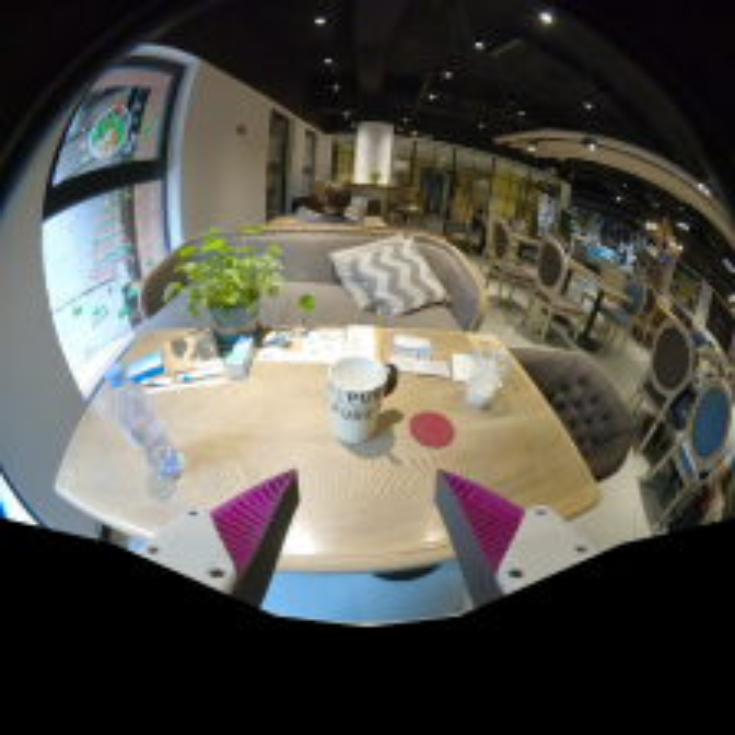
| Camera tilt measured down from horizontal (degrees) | 38 |
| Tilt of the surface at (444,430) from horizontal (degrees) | 0 |
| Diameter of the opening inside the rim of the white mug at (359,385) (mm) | 83 |
